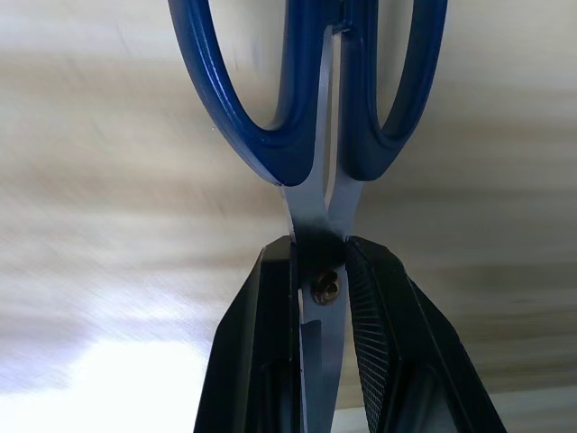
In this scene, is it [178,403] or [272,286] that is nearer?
[272,286]

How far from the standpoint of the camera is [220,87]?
6.5 centimetres

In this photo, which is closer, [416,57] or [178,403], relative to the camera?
[416,57]

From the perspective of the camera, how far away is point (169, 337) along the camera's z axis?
0.136 m

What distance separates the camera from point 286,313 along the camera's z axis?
6.6 centimetres

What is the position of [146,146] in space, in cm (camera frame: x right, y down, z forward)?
(-5.3, -2.7, 13.1)

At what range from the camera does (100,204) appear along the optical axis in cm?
12.9

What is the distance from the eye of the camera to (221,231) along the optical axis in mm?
138

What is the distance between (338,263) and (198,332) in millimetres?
70

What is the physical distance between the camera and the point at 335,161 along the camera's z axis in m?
0.092

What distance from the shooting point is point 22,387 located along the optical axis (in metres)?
0.129

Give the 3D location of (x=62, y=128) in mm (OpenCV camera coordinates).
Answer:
(-81, -32, 126)

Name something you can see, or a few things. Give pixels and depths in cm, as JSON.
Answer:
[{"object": "dark-blue-handled scissors", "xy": [297, 118], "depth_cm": 8.0}]

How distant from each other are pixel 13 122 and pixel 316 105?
0.364 ft

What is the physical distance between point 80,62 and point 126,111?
0.023 metres

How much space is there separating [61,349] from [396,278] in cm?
12.6

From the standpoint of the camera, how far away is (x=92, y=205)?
0.129 meters

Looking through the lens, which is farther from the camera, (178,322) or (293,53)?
(178,322)
